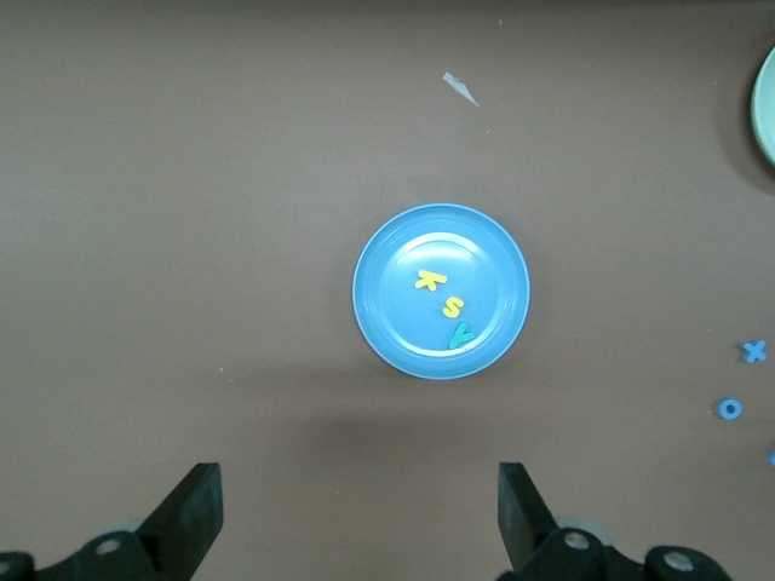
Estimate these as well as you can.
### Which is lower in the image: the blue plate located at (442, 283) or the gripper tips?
In the image, the gripper tips appear lower than the blue plate located at (442, 283).

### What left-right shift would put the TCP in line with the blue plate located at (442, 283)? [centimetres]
Compared with the fingertips, the blue plate located at (442, 283) sits off to the side by 6.9 centimetres to the right.

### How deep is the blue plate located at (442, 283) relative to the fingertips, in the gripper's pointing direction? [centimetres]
Moving straight along its axis, the tool tip reaches the level of the blue plate located at (442, 283) after 38.4 centimetres.

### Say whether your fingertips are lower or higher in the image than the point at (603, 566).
The fingertips are higher in the image.

